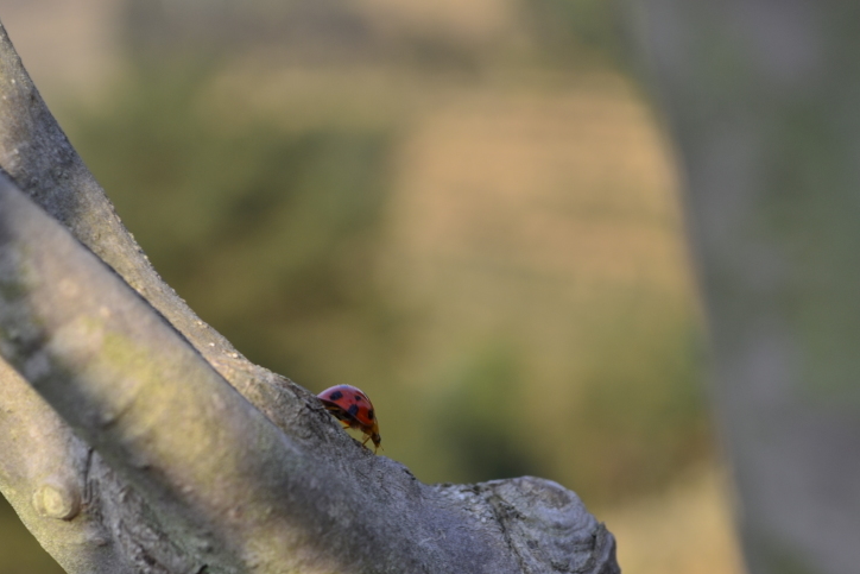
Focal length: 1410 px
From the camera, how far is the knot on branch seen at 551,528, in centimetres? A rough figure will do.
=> 12 centimetres
